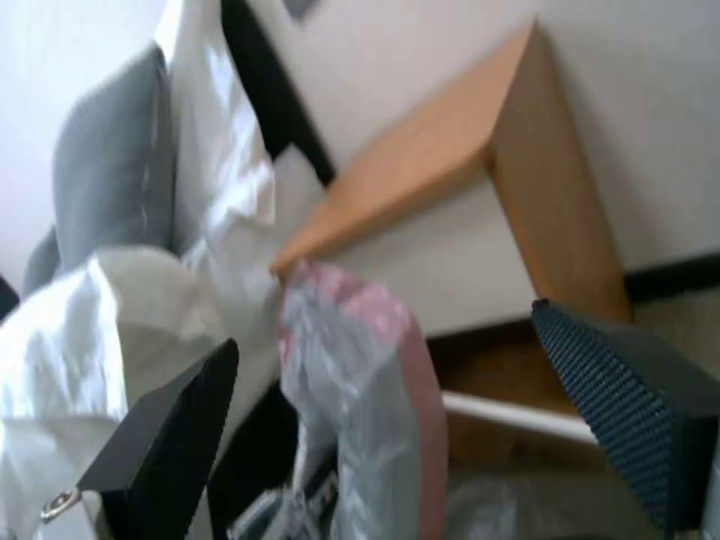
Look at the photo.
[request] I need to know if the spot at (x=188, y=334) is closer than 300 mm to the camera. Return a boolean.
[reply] false
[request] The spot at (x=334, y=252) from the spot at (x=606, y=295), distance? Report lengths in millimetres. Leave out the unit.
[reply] 449
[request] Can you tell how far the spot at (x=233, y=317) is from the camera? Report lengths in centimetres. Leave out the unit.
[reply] 61.4
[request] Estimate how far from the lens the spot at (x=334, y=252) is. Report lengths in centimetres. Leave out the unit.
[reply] 49.5
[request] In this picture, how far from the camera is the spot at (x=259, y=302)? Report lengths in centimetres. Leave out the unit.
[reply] 64.8
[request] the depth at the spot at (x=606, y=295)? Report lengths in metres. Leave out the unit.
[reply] 0.593
